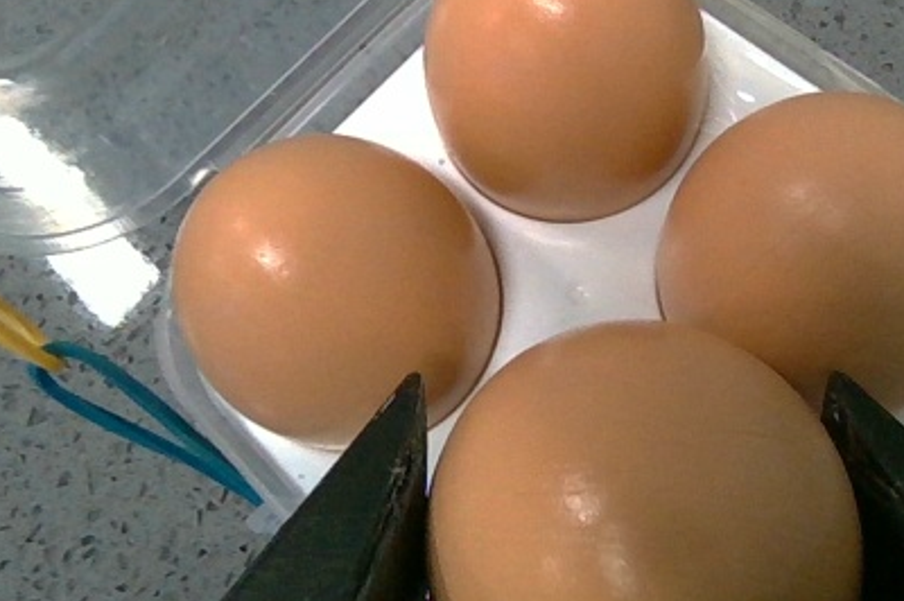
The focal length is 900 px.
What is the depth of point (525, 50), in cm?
11.0
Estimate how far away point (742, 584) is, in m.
0.068
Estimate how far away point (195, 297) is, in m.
0.108
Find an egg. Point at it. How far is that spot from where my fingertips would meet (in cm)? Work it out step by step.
Where the fingertips would meet: at (601, 402), depth: about 10.0 cm
Egg: at (642, 541), depth: about 6.8 cm
Forward = object depth - fingertip depth = 6.8 - 10.0 = -3.2 cm
Right of the fingertips: about 0.1 cm
Down from the fingertips: about 0.4 cm
Distance = sqrt(forward^2 + right^2 + down^2) = sqrt((-3.2)^2 + 0.1^2 + 0.4^2) = 3.2 cm
